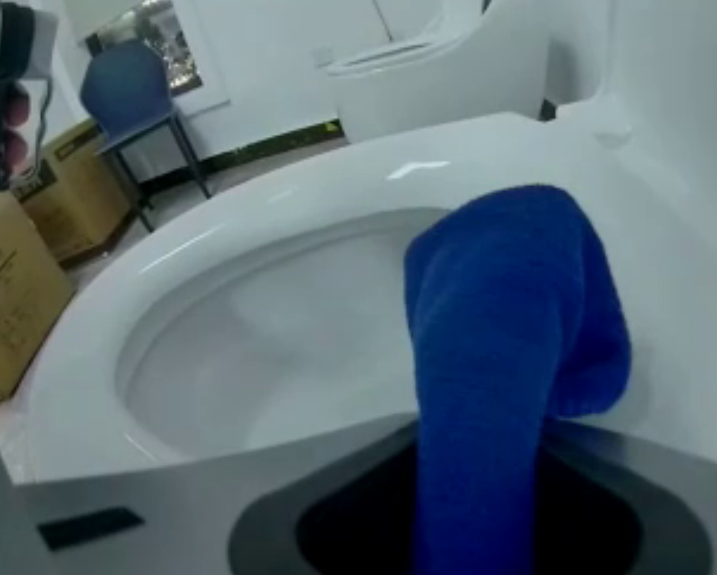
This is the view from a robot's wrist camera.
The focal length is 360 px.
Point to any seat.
(x=703, y=283)
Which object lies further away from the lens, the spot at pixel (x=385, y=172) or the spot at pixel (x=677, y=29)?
The spot at pixel (x=385, y=172).
